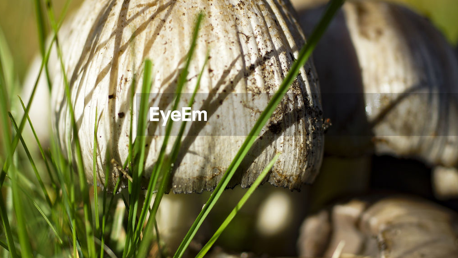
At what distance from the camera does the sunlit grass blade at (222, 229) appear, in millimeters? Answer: Close to 102 mm.
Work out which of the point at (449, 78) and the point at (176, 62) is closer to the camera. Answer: The point at (176, 62) is closer to the camera.
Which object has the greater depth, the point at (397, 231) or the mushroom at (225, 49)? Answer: The point at (397, 231) is more distant.
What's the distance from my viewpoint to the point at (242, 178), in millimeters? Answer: It's 108 mm away.
